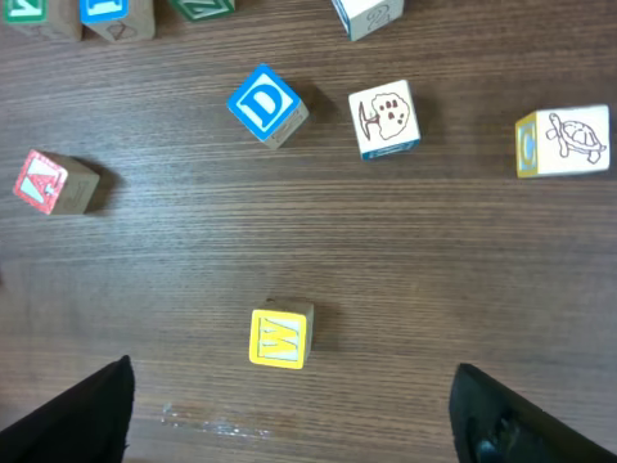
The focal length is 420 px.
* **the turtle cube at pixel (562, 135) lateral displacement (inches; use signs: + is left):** -4.9
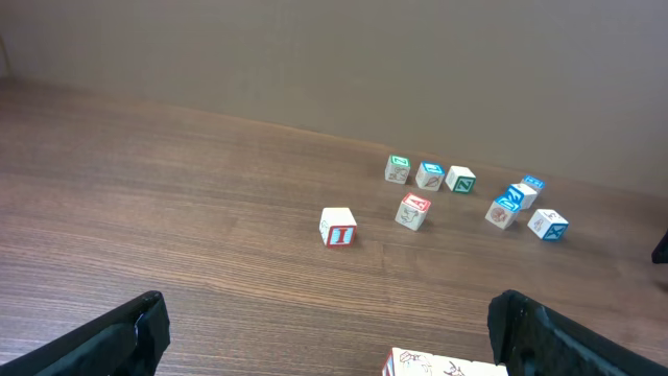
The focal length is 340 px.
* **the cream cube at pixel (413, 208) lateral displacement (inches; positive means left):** -3.7
